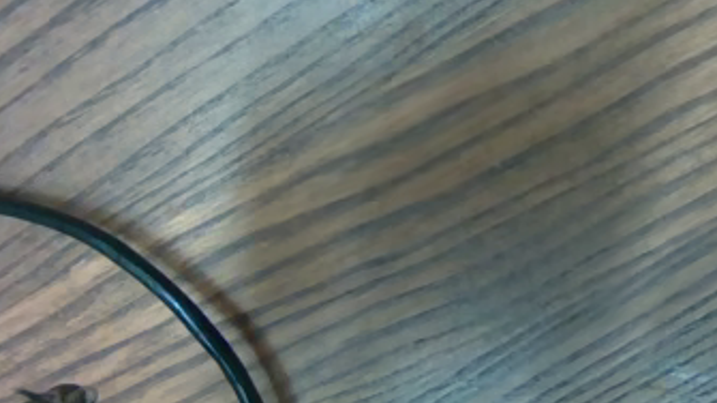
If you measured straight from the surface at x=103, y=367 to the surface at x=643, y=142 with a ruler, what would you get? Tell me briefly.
The distance is about 15.4 cm.
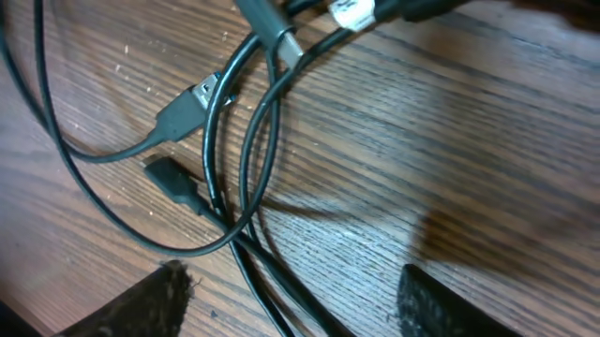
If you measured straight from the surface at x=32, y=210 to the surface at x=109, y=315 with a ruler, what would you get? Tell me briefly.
The distance is about 22.0 cm.
